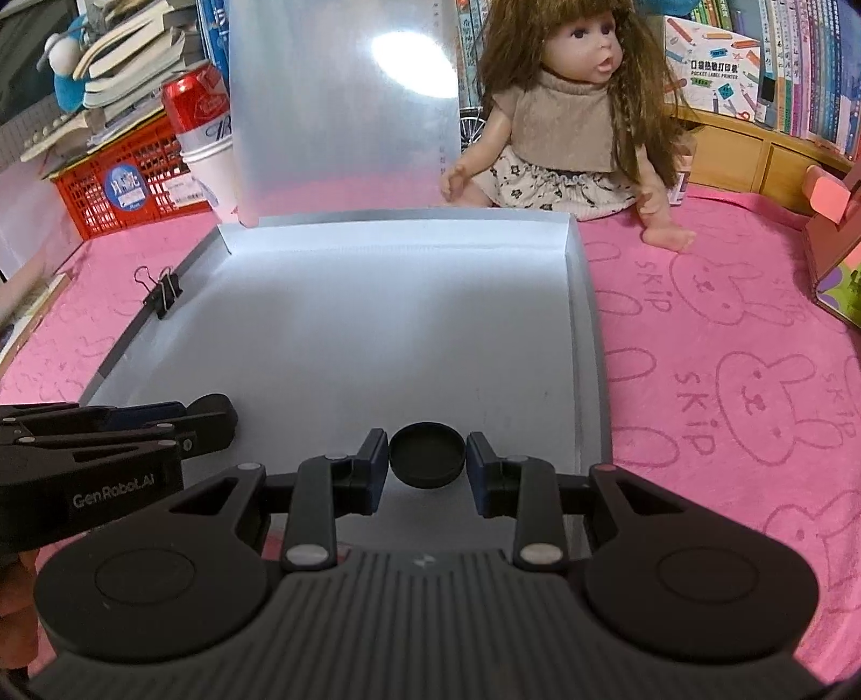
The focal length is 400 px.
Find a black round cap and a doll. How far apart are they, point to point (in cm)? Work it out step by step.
Black round cap: at (428, 454), depth ≈ 16.7 cm
Doll: at (564, 107), depth ≈ 26.5 cm
Difference across the image ≈ 25.7 cm
Depth difference = 26.5 − 16.7 = 9.8 cm
Straight-line distance = √(difference across the image² + depth difference²) = √(25.7² + 9.8²) = 27.5 cm
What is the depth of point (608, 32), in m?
0.206
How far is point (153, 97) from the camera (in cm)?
31.2
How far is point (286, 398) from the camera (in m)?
0.216
